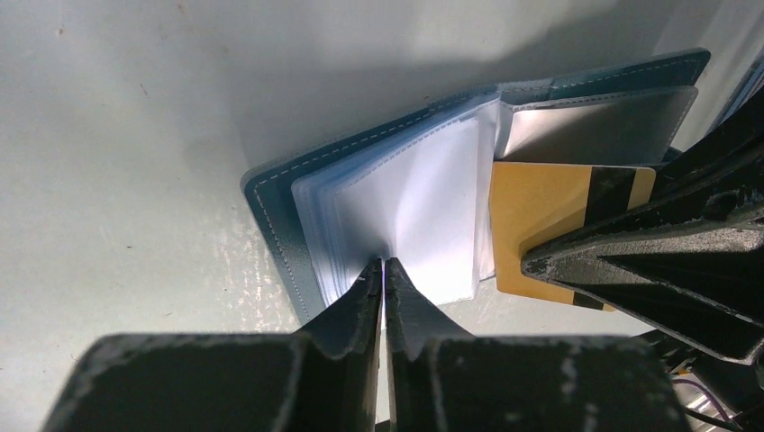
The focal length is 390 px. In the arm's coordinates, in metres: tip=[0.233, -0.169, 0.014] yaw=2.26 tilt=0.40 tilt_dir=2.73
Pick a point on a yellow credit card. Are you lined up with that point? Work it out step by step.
Yellow credit card: pixel (548, 202)
Spot straight below the gripper: (373, 252)
Gap right in the picture ≈ 0.063 m
Gap up in the picture ≈ 0.021 m
Picture right, in the arm's axes = (cos(yaw), sin(yaw)) = (cos(2.26), sin(2.26)) = (-0.636, 0.772)
Picture up, in the arm's axes = (-sin(yaw), cos(yaw)) = (-0.772, -0.636)
Move = gap right × picture right + gap up × picture up = 0.063 × (-0.636, 0.772) + 0.021 × (-0.772, -0.636) = (-0.056, 0.035) m
New position = tip + move = (0.233, -0.169) + (-0.056, 0.035) = (0.177, -0.134) m
Length of the move = √((-0.056)² + 0.035²) = 0.066 m
Lined up (within 0.02 m)? 0.066 ≥ 0.02, so no
